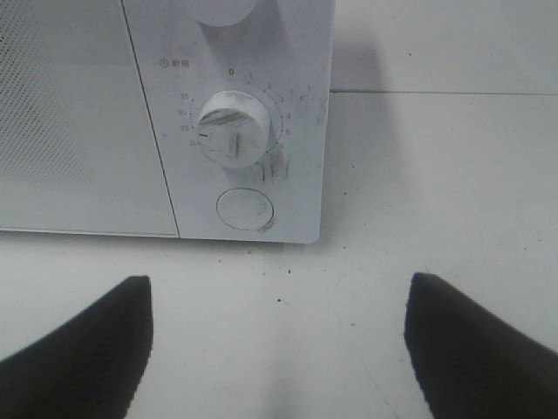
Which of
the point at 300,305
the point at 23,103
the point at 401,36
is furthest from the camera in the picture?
the point at 401,36

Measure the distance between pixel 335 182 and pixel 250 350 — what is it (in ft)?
0.536

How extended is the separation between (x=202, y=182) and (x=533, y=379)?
0.209 meters

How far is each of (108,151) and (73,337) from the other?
0.601 feet

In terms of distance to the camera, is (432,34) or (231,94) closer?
(231,94)

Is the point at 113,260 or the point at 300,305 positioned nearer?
the point at 300,305

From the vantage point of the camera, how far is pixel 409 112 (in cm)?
45.1

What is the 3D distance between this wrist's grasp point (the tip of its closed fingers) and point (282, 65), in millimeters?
125

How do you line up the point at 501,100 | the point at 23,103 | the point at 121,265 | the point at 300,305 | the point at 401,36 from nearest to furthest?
the point at 23,103 < the point at 300,305 < the point at 121,265 < the point at 501,100 < the point at 401,36

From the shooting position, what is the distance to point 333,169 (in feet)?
1.237

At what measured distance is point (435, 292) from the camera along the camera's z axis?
103 millimetres

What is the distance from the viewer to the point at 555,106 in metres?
0.457

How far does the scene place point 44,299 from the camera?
276mm

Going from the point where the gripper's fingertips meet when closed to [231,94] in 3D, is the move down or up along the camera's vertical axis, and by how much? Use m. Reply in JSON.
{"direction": "up", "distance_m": 0.079}

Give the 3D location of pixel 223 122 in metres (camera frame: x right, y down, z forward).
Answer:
(-0.027, -0.034, 0.210)

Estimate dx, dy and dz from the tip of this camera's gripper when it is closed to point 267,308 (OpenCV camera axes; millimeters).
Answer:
(-7, 40, 148)

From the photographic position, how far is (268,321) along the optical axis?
261 millimetres

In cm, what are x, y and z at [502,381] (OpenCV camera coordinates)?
(3.9, 3.3, 7.6)

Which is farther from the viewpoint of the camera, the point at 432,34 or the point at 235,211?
the point at 432,34

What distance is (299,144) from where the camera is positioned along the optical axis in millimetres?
234

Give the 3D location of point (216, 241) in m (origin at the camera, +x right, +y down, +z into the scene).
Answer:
(-0.045, 0.035, 0.312)

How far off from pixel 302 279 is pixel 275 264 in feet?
0.074

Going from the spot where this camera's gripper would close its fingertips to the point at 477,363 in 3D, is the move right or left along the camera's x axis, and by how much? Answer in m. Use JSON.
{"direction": "right", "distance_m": 0.038}

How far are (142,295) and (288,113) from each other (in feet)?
0.446

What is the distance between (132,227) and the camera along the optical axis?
288 mm

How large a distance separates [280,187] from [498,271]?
0.157m

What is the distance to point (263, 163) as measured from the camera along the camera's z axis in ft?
0.801
